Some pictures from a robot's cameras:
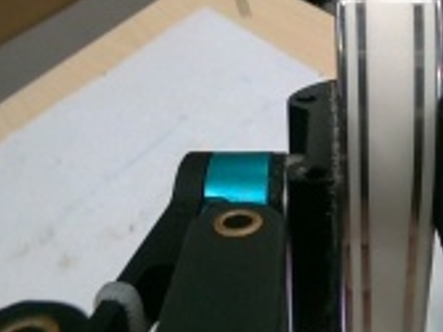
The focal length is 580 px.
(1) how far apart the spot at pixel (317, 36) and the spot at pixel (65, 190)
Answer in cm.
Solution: 28 cm.
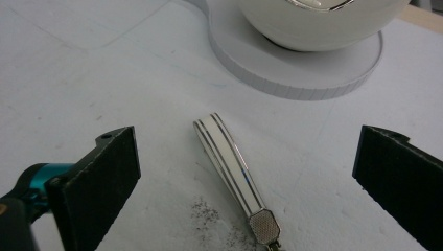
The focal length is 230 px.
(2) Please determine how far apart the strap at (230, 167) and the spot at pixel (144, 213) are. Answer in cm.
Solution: 6 cm.
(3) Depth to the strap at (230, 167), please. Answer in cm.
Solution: 14 cm.
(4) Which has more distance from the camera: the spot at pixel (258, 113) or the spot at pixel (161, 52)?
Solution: The spot at pixel (161, 52).
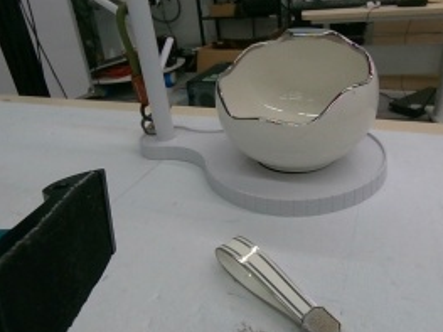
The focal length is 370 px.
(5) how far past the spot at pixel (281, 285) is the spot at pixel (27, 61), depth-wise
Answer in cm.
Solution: 123 cm.
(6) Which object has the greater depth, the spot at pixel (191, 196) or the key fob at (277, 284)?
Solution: The spot at pixel (191, 196).
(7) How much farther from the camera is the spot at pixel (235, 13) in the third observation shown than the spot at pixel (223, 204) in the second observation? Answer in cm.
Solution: 281 cm.
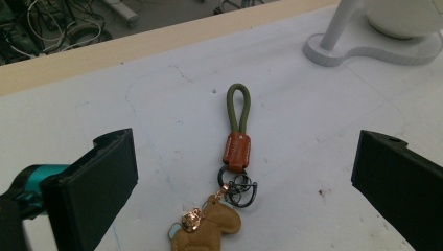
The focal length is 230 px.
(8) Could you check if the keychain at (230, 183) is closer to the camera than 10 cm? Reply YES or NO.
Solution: NO.
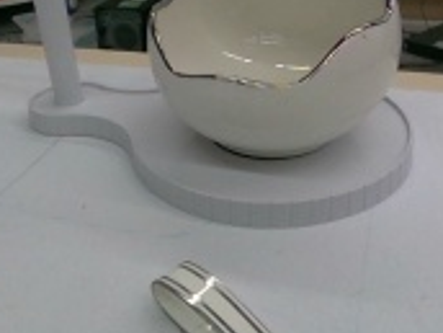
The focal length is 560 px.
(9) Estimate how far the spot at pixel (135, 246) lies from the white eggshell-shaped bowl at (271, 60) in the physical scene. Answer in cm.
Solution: 15 cm.
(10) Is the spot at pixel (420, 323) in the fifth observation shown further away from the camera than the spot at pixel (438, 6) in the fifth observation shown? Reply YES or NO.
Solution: NO.
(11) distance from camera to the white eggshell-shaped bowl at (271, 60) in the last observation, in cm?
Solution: 35 cm.
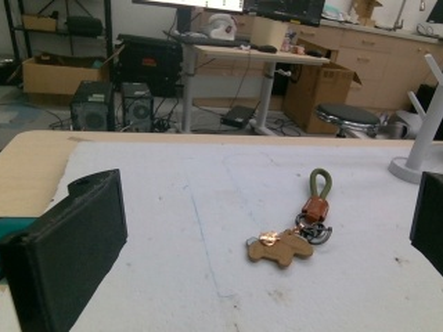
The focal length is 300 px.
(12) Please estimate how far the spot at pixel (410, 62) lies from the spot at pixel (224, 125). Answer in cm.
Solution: 178 cm.
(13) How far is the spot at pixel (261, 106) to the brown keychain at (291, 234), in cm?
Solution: 196 cm.
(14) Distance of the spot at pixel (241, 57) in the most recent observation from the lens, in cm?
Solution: 144 cm.
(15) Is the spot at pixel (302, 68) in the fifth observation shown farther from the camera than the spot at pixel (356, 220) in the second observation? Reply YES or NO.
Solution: YES.
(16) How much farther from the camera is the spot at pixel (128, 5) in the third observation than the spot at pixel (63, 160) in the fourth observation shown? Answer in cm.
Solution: 14 cm.
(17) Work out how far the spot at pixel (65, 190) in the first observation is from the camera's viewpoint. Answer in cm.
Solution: 53 cm.
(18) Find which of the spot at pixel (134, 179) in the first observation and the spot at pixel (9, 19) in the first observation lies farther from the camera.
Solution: The spot at pixel (9, 19) in the first observation.
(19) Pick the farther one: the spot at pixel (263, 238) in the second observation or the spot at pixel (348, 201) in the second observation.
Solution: The spot at pixel (348, 201) in the second observation.
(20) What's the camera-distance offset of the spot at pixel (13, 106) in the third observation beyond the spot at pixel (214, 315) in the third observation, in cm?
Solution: 41 cm.
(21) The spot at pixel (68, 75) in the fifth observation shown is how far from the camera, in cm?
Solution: 37 cm.
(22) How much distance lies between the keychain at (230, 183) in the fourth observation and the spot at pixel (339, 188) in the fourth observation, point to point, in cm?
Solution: 10 cm.
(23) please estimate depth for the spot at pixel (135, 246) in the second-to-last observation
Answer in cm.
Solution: 27 cm.
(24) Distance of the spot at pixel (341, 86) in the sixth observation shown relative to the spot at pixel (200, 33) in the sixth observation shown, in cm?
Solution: 113 cm.
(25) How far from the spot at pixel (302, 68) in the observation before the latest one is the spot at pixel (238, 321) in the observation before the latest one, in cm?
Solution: 19 cm.
